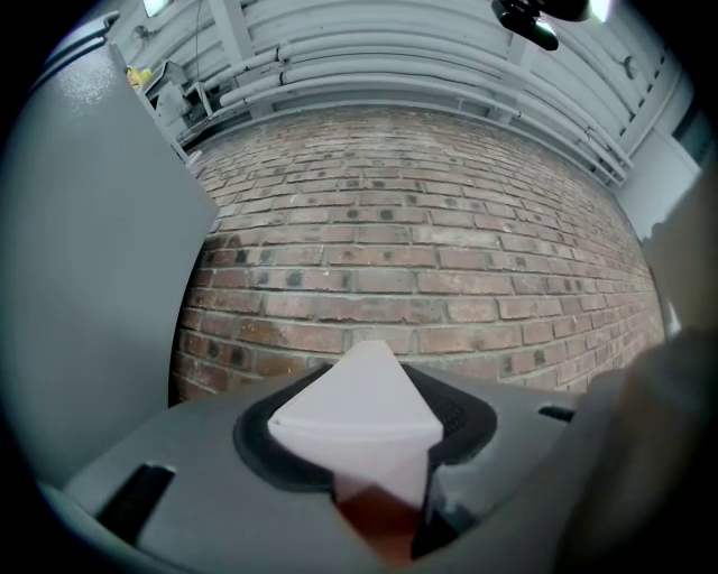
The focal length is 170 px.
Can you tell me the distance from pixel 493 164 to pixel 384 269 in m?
0.68

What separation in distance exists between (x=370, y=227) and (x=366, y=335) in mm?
243

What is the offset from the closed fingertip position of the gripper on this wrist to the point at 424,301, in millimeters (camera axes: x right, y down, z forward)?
(114, -21, 205)

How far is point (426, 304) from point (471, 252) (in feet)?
0.57

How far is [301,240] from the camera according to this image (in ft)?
1.24

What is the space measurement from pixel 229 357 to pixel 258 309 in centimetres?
12.2

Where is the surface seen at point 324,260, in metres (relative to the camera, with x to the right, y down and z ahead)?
(-0.078, -0.051, 0.356)

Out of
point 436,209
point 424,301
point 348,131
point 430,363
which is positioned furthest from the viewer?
point 348,131

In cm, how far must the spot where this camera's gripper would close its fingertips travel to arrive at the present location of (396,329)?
19.9

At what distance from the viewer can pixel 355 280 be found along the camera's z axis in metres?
0.34

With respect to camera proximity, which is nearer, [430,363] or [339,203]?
[430,363]

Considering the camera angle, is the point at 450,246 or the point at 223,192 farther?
the point at 223,192

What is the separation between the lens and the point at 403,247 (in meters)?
0.36

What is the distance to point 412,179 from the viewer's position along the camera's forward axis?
0.44 m

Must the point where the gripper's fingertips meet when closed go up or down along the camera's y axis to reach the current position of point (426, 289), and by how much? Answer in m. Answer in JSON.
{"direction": "up", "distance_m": 0.042}

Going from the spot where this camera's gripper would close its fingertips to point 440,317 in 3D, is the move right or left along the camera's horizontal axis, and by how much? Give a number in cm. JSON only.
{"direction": "right", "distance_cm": 14.2}

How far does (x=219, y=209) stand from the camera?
0.35 m

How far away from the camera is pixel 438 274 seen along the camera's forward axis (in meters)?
0.33

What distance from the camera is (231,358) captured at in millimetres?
285

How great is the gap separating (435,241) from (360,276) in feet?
0.62

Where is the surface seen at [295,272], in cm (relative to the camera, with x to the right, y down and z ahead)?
(-14.0, -2.4, 34.8)

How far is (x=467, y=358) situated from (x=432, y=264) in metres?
0.20

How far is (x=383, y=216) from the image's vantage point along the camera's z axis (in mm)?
391

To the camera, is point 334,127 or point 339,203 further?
point 334,127

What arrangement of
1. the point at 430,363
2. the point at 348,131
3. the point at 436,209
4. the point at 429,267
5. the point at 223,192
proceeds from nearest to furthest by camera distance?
the point at 430,363 → the point at 429,267 → the point at 436,209 → the point at 223,192 → the point at 348,131

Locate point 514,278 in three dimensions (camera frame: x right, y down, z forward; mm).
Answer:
(363, -13, 321)

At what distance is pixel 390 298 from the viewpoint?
32.0cm
